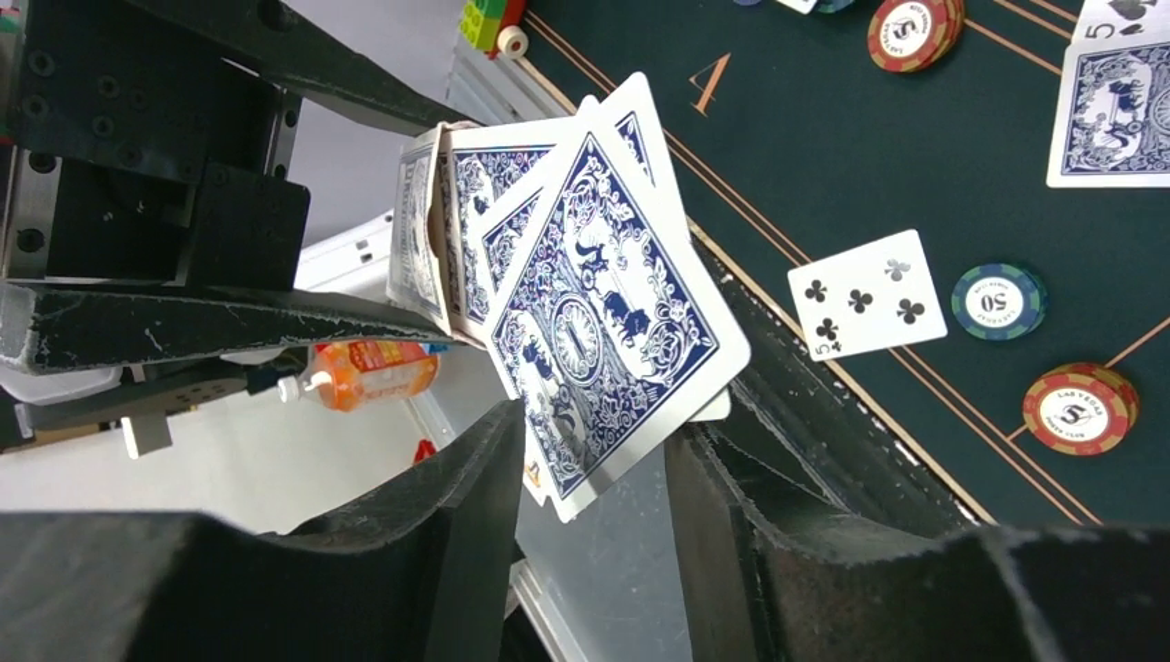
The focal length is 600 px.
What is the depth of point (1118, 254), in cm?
27.0
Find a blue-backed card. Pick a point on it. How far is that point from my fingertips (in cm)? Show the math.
Where the fingertips would meet: pixel (588, 445), depth ≈ 14.8 cm
Blue-backed card: pixel (1111, 127), depth ≈ 26.3 cm
Forward = object depth − fingertip depth = 26.3 − 14.8 = 11.5 cm
Right of the fingertips ≈ 23.1 cm
Down from the fingertips ≈ -12.0 cm
Distance = √(forward² + right² + down²) = √(11.5² + 23.1² + (-12.0)²) = 28.5 cm
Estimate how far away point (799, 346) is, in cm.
40.9
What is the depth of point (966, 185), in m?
0.31
